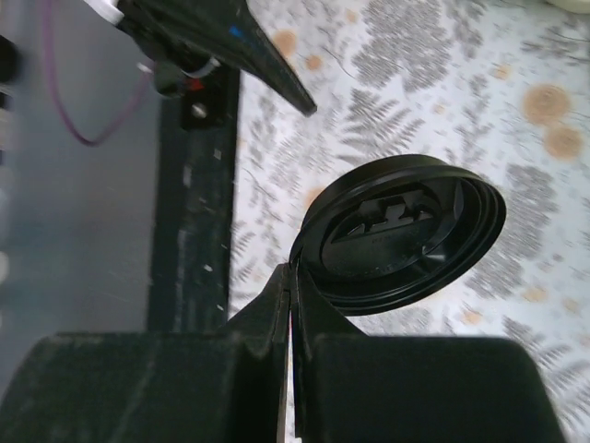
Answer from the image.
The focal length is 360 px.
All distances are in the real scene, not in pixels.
How far is the spot at (218, 17) away from the spot at (15, 190)?
71.1 cm.
Depth reading at the spot at (106, 151)?
56.2 cm.
Would you say the spot at (15, 190) lies more than 40 cm from where the camera is? Reply YES or NO.
YES.
please estimate depth for the spot at (480, 161)
35.6 cm.
